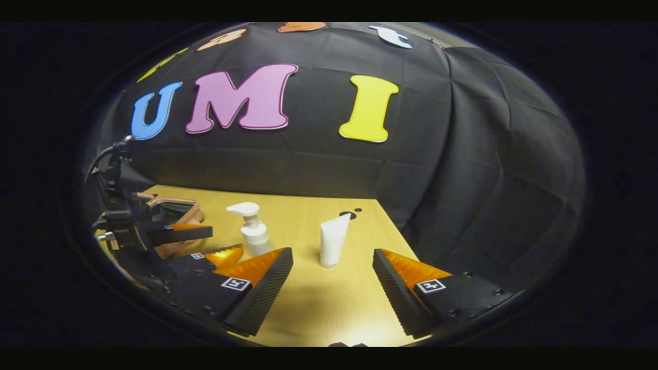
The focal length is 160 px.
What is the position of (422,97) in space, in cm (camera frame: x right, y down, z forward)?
(31.0, -34.6, 38.0)

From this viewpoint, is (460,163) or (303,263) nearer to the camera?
(303,263)

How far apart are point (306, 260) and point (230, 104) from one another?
510 mm

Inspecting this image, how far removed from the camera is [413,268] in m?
0.090

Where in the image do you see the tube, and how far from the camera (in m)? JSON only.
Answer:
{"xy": [333, 240], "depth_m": 0.237}

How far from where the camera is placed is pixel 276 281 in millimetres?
89

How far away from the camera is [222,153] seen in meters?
0.431

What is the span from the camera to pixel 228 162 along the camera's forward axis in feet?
1.508

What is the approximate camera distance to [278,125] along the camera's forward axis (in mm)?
407

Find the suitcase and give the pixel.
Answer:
(171, 208)

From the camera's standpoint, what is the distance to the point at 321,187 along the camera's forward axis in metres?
0.553

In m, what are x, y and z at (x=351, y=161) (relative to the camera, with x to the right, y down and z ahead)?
(0.071, -0.087, 0.505)

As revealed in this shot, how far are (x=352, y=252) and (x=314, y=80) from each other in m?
0.500

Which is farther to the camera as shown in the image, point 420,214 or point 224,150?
point 420,214

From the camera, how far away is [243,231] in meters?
0.224

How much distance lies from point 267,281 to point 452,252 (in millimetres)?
754

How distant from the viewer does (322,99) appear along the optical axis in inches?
14.84

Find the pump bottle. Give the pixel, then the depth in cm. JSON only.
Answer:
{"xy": [252, 230], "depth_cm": 22.8}

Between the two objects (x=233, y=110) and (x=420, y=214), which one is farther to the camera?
(x=420, y=214)

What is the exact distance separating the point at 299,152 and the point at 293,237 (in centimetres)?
27.8
